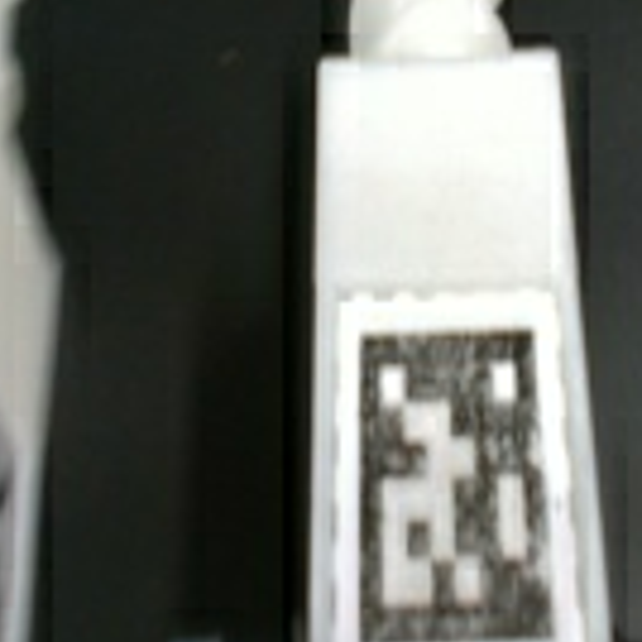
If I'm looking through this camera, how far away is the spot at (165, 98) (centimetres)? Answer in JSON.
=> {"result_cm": 13.3}
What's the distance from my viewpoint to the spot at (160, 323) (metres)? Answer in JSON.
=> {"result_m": 0.122}
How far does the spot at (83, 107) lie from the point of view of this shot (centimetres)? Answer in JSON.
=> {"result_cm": 13.2}
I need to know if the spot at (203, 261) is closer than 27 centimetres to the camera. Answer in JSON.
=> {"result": true}
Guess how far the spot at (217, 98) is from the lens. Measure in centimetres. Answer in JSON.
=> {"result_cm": 13.3}
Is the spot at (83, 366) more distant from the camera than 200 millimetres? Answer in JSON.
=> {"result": false}
